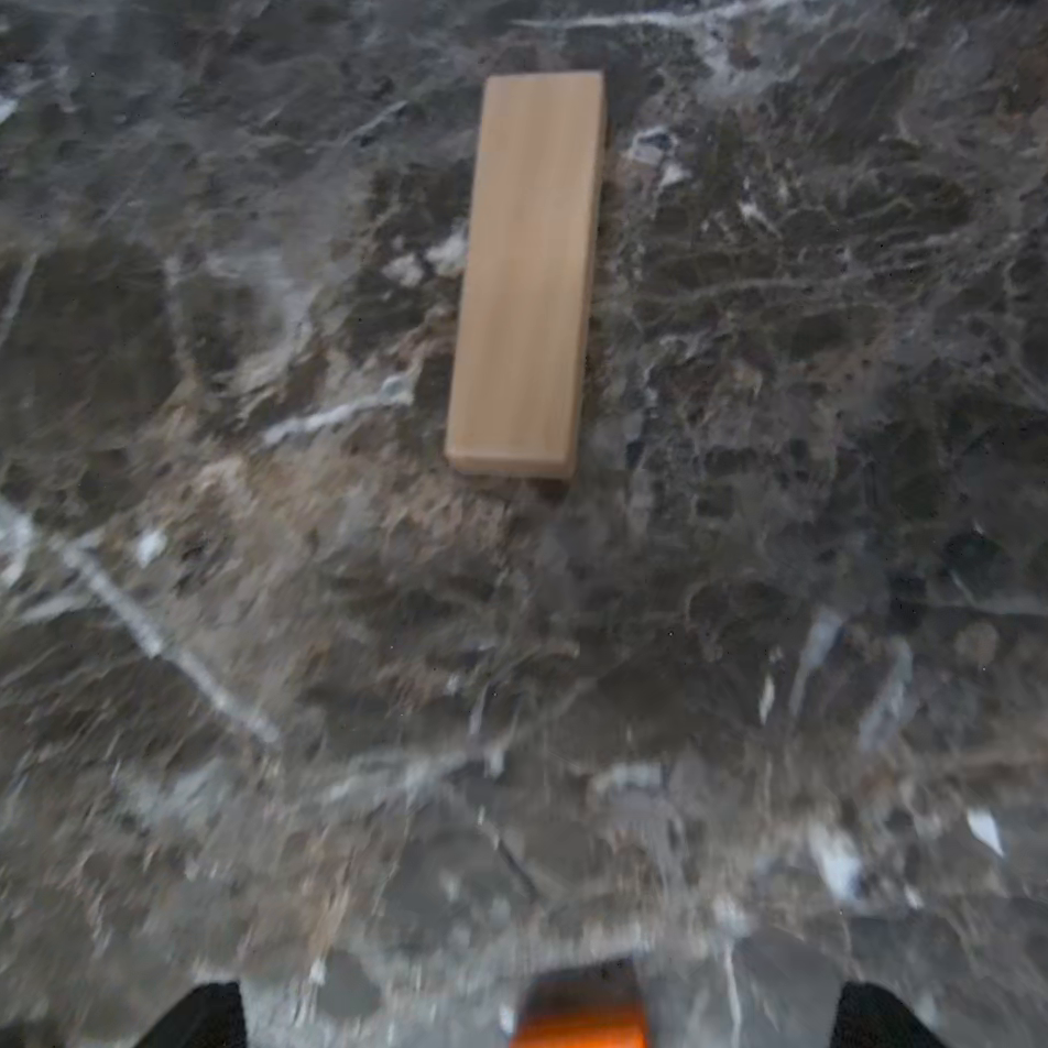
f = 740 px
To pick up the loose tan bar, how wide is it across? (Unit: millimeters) Around 31 millimetres.
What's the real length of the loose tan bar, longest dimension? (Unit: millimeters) Around 92 millimetres.
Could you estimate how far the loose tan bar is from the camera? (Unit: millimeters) Around 174 millimetres.
